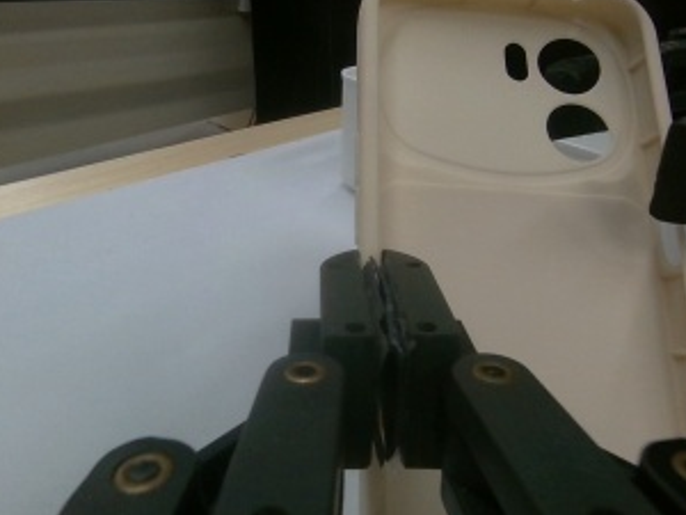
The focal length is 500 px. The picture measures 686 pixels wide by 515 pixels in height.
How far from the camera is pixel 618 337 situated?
4.46 inches

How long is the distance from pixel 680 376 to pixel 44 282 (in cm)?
30.8

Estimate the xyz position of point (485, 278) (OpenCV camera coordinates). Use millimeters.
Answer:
(33, 5, 116)

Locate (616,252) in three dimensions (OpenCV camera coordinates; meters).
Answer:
(0.065, -0.001, 0.121)

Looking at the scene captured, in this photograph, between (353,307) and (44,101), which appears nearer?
(353,307)

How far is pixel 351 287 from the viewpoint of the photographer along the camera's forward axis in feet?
0.261

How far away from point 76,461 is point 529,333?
186mm

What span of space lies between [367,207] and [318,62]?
1379 mm

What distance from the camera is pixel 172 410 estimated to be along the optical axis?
224 millimetres

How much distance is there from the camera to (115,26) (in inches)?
53.85

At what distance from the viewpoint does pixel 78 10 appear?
1.284m

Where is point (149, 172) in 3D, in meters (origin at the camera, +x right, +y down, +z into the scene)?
(-0.185, -0.081, 0.468)

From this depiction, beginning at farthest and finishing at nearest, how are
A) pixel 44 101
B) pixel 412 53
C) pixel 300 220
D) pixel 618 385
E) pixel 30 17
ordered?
pixel 44 101, pixel 30 17, pixel 300 220, pixel 412 53, pixel 618 385

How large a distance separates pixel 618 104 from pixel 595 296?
0.190ft

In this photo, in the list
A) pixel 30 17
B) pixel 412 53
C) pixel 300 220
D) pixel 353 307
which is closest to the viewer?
pixel 353 307

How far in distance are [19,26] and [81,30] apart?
0.496ft

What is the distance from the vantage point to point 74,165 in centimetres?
145.6

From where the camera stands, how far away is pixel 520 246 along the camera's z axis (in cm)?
12.0

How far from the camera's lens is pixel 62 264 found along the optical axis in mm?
303

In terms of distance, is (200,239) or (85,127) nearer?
(200,239)

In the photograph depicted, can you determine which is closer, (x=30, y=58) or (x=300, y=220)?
(x=300, y=220)

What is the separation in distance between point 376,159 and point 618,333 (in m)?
0.067

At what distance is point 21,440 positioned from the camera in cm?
20.2
